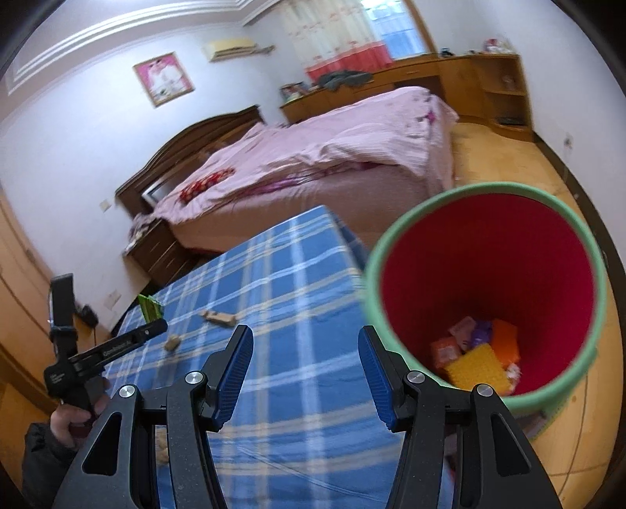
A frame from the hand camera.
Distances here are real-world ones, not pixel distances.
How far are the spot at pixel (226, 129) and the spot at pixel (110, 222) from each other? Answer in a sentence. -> distance from the spot at pixel (226, 129) to the spot at pixel (110, 222) is roughly 1.63 meters
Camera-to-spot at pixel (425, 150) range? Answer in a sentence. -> The spot at pixel (425, 150) lies at roughly 0.60 meters from the camera.
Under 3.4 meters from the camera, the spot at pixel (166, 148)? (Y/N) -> Y
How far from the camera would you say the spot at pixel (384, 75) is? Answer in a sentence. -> The camera is separated from the spot at pixel (384, 75) by 2.07 meters.
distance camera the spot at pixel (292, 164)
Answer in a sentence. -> Seen from the camera, the spot at pixel (292, 164) lies at a depth of 0.89 meters.
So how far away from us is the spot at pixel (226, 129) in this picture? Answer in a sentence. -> The scene depth at the spot at pixel (226, 129) is 2.35 meters.
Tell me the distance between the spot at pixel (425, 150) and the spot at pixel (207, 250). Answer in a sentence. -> The direct distance between the spot at pixel (425, 150) and the spot at pixel (207, 250) works out to 1.53 meters.
